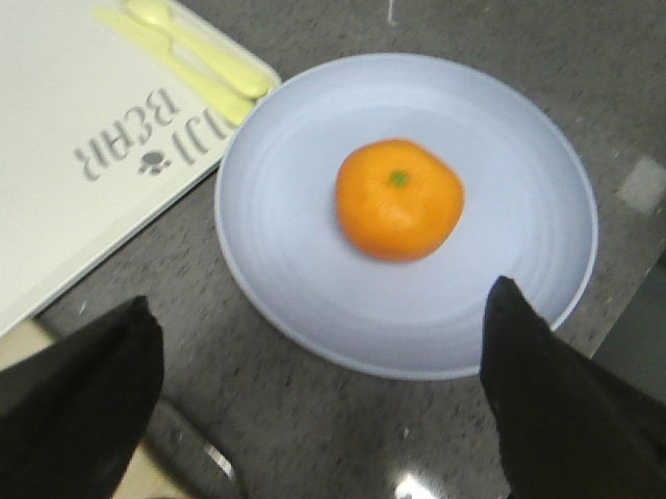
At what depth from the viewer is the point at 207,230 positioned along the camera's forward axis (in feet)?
1.066

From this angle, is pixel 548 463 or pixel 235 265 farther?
pixel 235 265

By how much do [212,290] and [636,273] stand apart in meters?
0.260

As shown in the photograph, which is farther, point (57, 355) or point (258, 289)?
point (258, 289)

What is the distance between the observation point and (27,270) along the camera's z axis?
0.308 m

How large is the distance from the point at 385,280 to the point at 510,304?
21.2 cm

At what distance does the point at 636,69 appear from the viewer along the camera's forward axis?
1.279 ft

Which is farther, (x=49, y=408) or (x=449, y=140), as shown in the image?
(x=449, y=140)

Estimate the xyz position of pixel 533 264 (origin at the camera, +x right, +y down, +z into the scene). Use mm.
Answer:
(120, 23, 309)

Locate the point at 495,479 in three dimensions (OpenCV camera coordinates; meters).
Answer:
(0.083, 0.130, 0.265)

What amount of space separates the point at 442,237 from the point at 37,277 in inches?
9.42

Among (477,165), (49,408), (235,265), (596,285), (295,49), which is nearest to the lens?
(49,408)

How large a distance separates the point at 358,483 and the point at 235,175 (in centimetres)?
18.5

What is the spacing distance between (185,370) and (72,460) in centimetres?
22.0

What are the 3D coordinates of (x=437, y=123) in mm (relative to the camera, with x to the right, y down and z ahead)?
(73, -73, 361)

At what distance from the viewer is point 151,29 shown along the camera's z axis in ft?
1.291

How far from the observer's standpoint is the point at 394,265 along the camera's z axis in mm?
316

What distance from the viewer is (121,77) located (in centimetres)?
37.7

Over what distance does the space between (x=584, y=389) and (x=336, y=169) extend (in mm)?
279

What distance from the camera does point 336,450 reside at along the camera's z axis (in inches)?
10.60

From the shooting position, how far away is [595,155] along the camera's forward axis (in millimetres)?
356

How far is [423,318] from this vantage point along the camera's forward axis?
0.988 feet

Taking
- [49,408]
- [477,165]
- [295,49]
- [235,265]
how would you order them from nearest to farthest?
[49,408] < [235,265] < [477,165] < [295,49]
